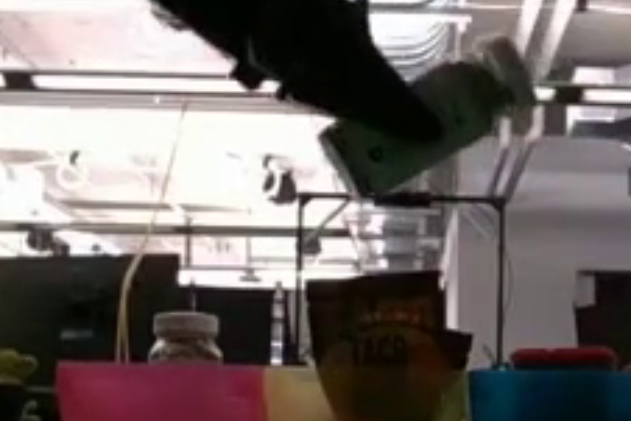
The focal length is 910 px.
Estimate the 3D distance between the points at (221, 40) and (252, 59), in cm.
7.9
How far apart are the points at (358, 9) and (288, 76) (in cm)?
5.8
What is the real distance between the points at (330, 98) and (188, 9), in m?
0.077
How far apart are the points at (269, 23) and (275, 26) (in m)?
0.002
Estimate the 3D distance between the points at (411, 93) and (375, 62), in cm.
2.3
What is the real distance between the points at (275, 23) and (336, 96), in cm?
6.8
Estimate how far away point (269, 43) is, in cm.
35.5
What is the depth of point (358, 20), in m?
0.409
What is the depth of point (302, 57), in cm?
35.8
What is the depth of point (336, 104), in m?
0.419
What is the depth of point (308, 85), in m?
0.398
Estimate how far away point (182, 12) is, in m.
0.420
